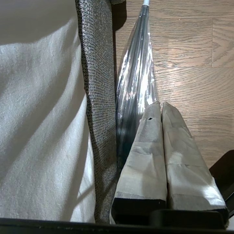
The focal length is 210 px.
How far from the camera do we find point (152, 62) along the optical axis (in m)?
0.578

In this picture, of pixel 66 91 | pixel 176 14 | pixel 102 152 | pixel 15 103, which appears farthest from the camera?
pixel 176 14

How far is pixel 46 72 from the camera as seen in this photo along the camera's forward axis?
0.186m

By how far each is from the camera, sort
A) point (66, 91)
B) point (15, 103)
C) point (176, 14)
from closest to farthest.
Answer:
point (15, 103)
point (66, 91)
point (176, 14)

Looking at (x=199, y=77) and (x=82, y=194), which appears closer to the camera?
(x=82, y=194)

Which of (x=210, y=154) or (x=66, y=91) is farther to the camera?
(x=210, y=154)

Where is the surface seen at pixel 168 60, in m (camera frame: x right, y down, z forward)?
(0.146, -0.158, 0.582)

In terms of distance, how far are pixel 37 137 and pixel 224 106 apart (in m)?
0.546

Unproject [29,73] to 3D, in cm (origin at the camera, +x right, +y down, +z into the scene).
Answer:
(-6.5, -3.3, 16.8)

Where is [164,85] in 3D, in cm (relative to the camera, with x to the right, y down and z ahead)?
(13.8, -9.0, 59.3)

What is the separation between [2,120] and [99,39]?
0.241m

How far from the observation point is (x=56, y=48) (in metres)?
0.203

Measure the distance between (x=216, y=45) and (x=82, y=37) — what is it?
0.423 meters

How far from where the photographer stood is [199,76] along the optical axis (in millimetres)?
573

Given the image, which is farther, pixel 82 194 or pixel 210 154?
pixel 210 154

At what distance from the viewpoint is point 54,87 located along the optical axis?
19.7 cm

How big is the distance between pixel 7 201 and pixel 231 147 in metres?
0.604

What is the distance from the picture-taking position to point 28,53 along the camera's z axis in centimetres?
17.0

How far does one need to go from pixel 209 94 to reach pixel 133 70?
0.228 meters

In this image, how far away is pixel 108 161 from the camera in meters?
0.400

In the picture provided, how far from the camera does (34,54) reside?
0.176 meters

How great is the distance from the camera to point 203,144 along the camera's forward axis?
602mm

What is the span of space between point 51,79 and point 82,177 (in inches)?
4.70
